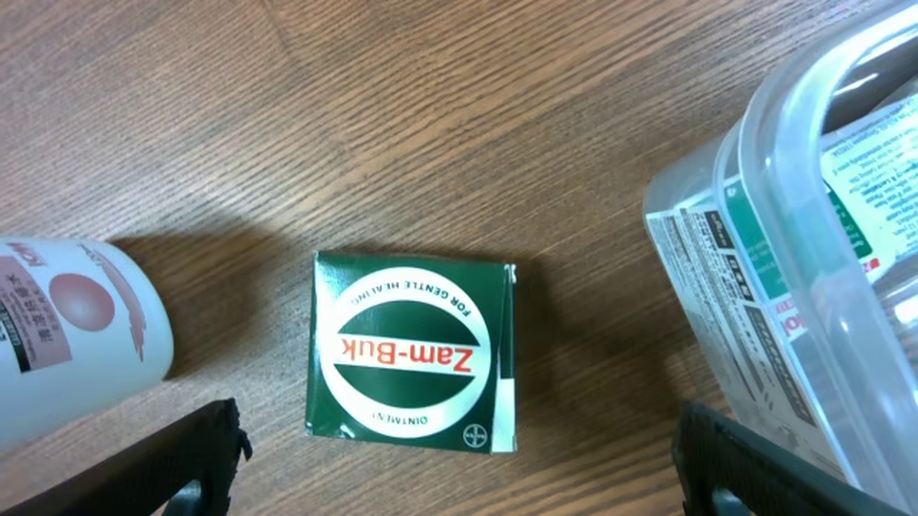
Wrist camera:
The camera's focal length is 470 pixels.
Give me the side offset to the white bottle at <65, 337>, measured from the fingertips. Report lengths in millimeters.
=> From here, 116 millimeters to the left.
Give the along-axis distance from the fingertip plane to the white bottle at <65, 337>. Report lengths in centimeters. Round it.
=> About 4 centimeters along the axis.
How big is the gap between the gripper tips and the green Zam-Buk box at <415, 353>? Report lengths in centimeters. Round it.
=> About 6 centimeters straight-line.
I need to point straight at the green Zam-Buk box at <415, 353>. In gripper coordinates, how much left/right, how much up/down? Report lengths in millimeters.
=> Go 14 millimeters to the left and 22 millimeters down.
